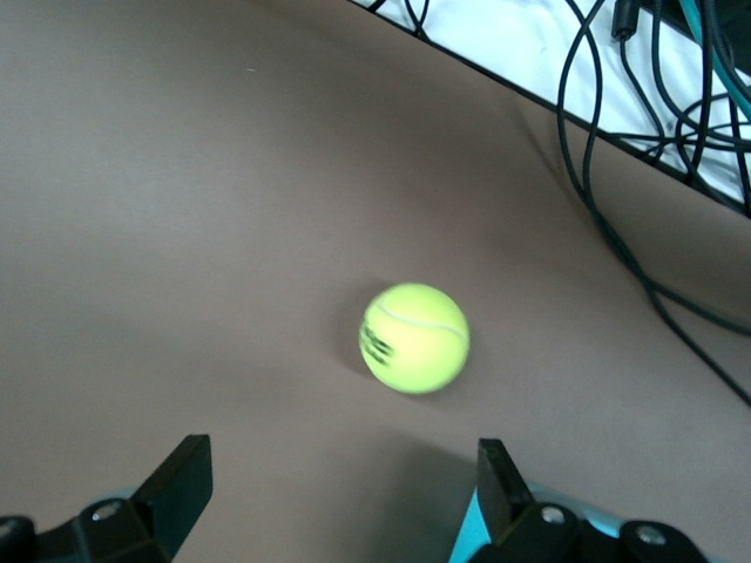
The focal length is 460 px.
1. How far must I push the gripper forward so the fingertips line up with the tennis ball seen at 413,329?
1) 45 mm
2) 95 mm
2) 95 mm
2. How far do I shift left or right to line up with the tennis ball seen at 413,329?
1) 31 mm to the right
2) 31 mm to the left
1) 31 mm to the right
3. Gripper-frame vertical error to the tennis ball seen at 413,329?
1) 23 mm up
2) 23 mm down
1) 23 mm up
